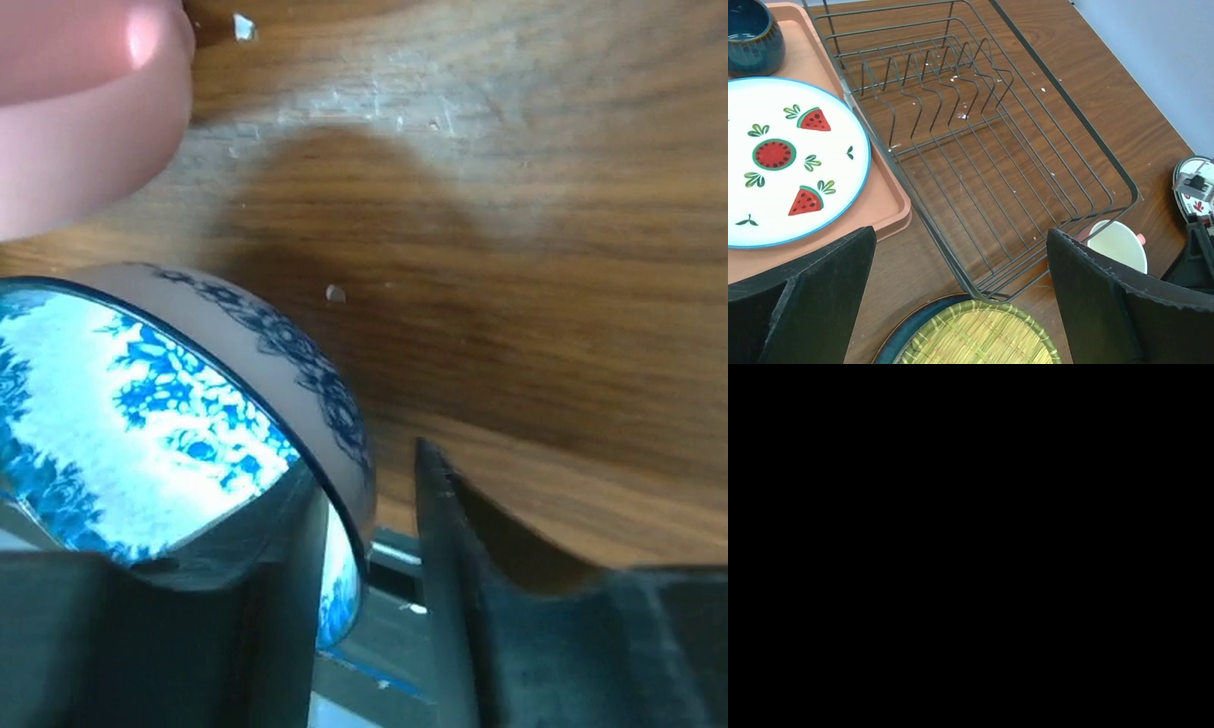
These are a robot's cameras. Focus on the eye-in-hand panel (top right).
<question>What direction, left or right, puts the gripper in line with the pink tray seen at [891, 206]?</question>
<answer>left</answer>
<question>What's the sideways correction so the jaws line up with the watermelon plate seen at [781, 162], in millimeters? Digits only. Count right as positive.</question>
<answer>-206</answer>
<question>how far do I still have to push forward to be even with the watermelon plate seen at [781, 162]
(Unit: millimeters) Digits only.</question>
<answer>155</answer>
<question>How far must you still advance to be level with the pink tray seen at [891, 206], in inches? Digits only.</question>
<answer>5.4</answer>
